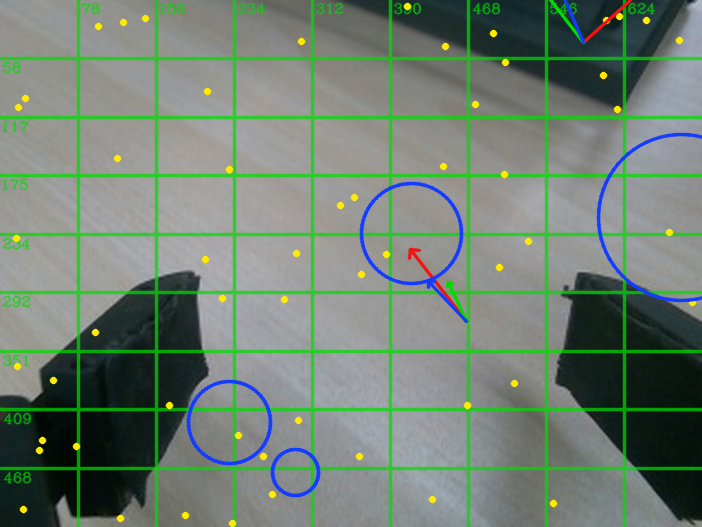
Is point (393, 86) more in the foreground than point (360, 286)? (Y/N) N
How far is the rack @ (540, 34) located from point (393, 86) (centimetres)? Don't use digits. Six centimetres
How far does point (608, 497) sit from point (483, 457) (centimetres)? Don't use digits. Three centimetres
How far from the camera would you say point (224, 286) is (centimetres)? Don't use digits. Thirteen centimetres
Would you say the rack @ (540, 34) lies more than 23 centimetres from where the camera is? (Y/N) N
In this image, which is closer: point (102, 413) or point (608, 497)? Point (102, 413)
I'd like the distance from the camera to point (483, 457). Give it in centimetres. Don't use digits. Eleven centimetres
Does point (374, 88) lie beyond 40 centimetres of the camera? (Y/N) N
